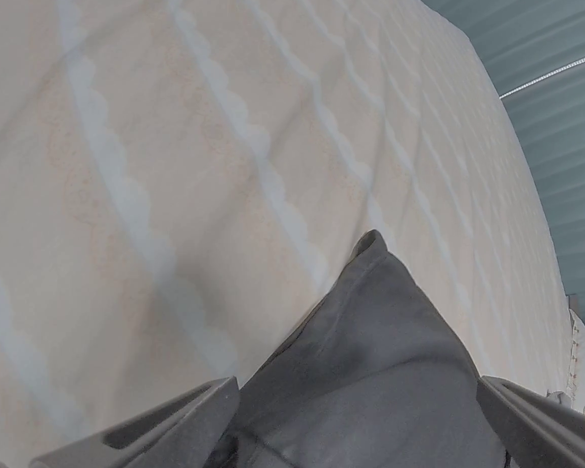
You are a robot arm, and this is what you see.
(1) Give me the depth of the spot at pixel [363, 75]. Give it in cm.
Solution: 25.0cm.
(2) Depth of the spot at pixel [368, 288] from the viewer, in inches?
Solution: 6.6in.
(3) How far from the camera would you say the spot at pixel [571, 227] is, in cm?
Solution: 93.5cm.
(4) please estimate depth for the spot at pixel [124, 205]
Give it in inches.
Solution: 4.7in.
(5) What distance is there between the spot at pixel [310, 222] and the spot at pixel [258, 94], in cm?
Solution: 9.6cm.
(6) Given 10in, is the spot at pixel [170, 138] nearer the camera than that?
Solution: Yes.
